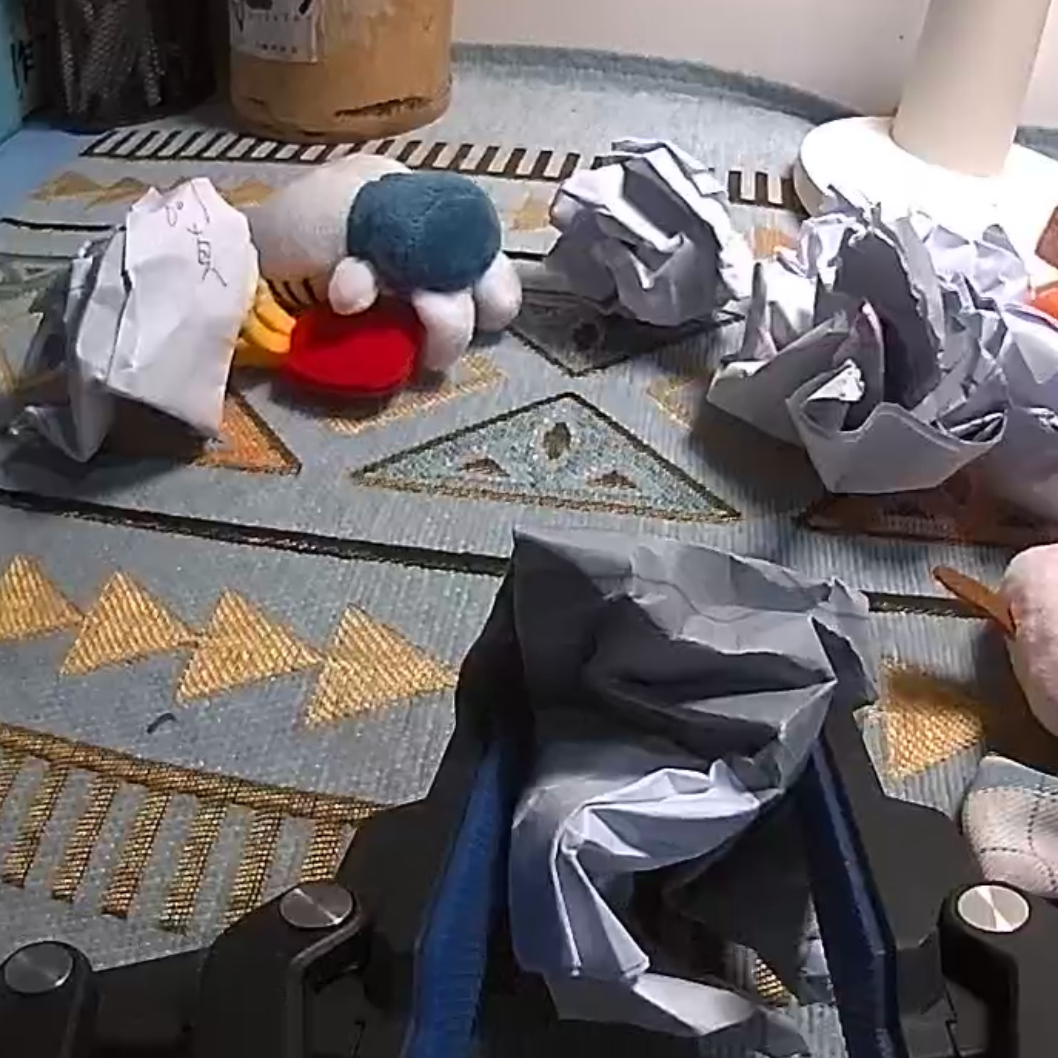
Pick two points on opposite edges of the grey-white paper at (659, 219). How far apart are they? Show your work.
Actual size ≈ 4.5 cm
Edge pixels: (626, 312), (683, 152)
Size in the image = √((683 − 626)² + (312 − 152)²) = 170 px
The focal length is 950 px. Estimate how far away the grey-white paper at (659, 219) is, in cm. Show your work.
Distance from the camera = focal length × actual size ÷ size in the image = 950 × 4.5 ÷ 170 = 25.1 cm
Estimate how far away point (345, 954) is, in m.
0.07
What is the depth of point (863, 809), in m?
0.09
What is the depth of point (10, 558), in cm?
17.3
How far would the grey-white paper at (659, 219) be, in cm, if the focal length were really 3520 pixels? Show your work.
Distance from the camera = focal length × actual size ÷ size in the image = 3520 × 4.5 ÷ 170 = 93.2 cm
